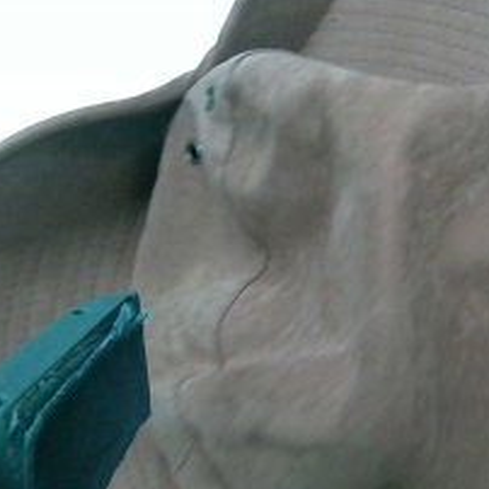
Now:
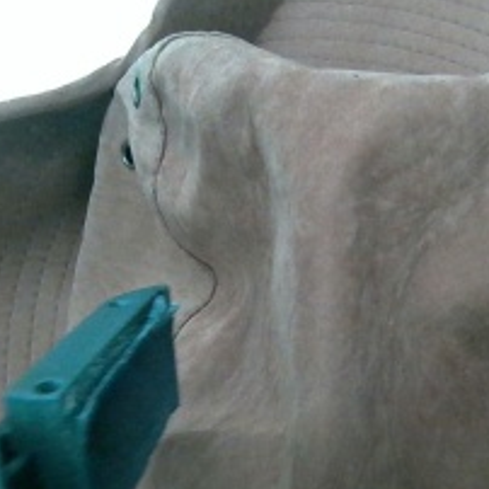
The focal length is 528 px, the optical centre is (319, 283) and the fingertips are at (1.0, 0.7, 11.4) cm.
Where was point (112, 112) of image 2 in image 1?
[180, 117]
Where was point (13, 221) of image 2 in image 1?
[80, 212]
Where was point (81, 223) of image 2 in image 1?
[142, 214]
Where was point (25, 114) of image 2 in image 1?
[106, 118]
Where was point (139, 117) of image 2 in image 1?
[210, 118]
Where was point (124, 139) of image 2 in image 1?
[190, 139]
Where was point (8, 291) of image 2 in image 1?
[73, 273]
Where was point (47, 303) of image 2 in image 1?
[105, 285]
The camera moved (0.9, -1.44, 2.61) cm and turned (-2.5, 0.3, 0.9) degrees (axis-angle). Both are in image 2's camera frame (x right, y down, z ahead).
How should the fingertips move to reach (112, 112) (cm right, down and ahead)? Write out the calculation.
Match in image 1: (180, 117)
Lens distortion: small
With the camera's turn undone = (180, 117) rotated by (2.5, -0.3, -0.9) degrees = (172, 93)
Shift in x = 172 - 112 = 60 px
Pixels from centre = 172 - 319 = -147 px
Depth = (focal length · move right - pixels from centre · move ahead) / shift = (528 · 0.9 - (-147) · 2.61) / 60 = (475.2 - (-383.67)) / 60 = 858.87 / 60 = 14.3 cm
Right of the camera = (x - centre x) · depth / focal length = (112 - 319) · 14.3 / 528 = -5.6 cm
Down from the camera = (y - centre y) · depth / focal length = (112 - 283) · 14.3 / 528 = -4.6 cm
From the fingertips = (right, down, depth) - fingertips = (-5.6, -4.6, 14.3) - (1.0, 0.7, 11.4) = (-6.6, -5.3, 2.9) cm
Is that point where the fingertips would close? no
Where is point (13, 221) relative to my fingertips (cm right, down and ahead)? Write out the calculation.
Match in image 1: (80, 212)
Lens distortion: small
With the camera's turn undone = (80, 212) rotated by (2.5, -0.3, -0.9) degrees = (74, 192)
Shift in x = 74 - 13 = 61 px
Pixels from centre = 74 - 319 = -245 px
Depth = (focal length · move right - pixels from centre · move ahead) / shift = (528 · 0.9 - (-245) · 2.61) / 61 = (475.2 - (-639.45)) / 61 = 1114.65 / 61 = 18.3 cm
Right of the camera ≈ -10.8 cm
Down from the camera ≈ -2.2 cm
From the fingertips = (right, down, depth) - fingertips = (-10.8, -2.2, 18.3) - (1.0, 0.7, 11.4) = (-11.8, -2.9, 6.9) cm
Is that point where the fingertips would close? no
